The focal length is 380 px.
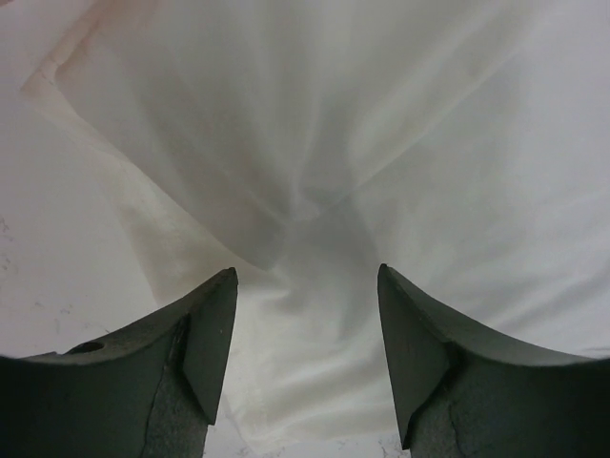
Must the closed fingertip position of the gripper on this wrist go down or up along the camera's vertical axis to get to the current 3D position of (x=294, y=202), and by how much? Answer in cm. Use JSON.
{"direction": "up", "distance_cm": 3.0}

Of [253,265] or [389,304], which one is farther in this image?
[253,265]

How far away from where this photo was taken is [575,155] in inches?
5.51

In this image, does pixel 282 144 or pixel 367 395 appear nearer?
pixel 282 144

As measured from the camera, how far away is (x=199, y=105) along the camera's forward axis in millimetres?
134

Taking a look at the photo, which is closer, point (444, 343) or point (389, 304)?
point (444, 343)

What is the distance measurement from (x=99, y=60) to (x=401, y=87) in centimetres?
10.4

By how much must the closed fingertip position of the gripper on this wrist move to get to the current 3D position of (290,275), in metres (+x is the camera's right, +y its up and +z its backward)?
(-0.008, -0.002, -0.021)

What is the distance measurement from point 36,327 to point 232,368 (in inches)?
4.02

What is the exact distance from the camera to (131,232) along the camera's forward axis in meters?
0.16

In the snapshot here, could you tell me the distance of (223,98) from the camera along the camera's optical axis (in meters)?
0.13

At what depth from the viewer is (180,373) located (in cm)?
8.4

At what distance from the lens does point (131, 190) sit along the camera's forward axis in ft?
0.50

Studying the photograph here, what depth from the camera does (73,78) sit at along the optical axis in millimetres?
129

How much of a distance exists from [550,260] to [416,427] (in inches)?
4.32

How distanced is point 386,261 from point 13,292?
0.18 m

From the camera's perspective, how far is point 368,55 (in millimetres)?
125

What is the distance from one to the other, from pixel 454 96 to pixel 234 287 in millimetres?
106

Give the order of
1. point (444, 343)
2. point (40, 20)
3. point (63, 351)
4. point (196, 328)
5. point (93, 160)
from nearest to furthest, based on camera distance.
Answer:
point (444, 343) < point (196, 328) < point (40, 20) < point (93, 160) < point (63, 351)

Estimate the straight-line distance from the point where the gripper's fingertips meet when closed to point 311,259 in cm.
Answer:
1.8

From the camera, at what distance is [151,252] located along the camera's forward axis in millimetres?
166

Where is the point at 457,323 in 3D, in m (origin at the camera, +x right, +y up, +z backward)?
(0.035, -0.022, -0.088)

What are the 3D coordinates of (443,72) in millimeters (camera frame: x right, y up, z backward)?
(46, 54, -127)

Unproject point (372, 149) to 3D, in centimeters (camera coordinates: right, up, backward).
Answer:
(2.3, 3.1, -14.1)

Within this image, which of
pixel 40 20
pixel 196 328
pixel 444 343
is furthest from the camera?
pixel 40 20

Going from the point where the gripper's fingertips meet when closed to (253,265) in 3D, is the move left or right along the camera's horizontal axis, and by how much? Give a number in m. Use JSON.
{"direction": "left", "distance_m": 0.024}

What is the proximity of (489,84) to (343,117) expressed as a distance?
52mm
